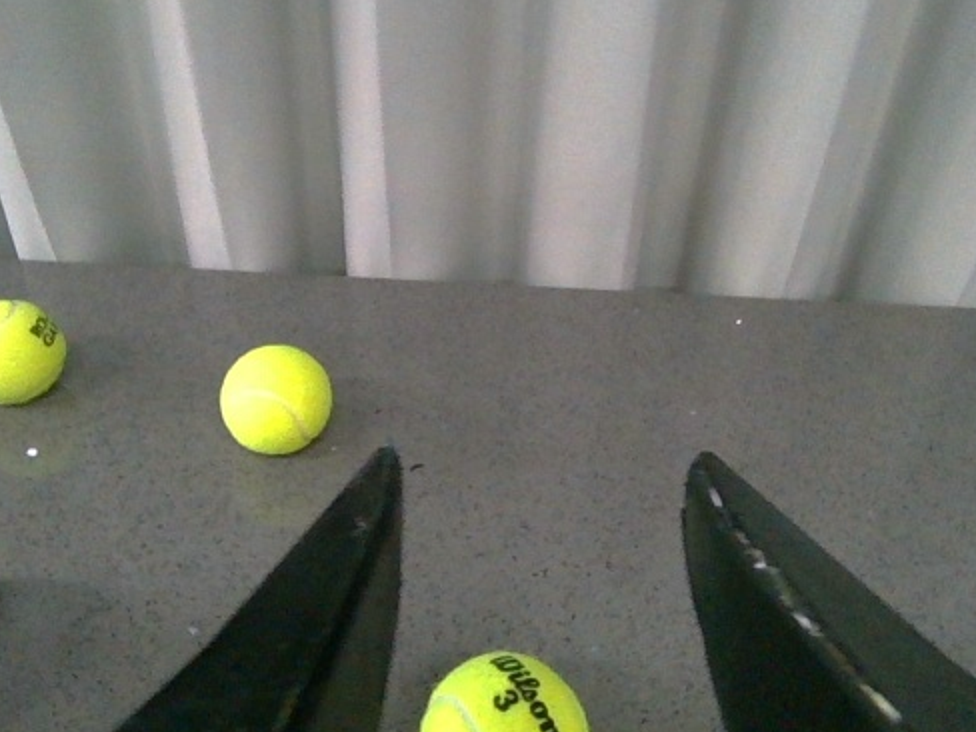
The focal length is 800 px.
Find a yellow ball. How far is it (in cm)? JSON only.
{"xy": [275, 395], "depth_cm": 47.3}
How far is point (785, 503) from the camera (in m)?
0.480
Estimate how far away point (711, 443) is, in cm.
52.6
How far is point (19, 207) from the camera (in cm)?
67.2
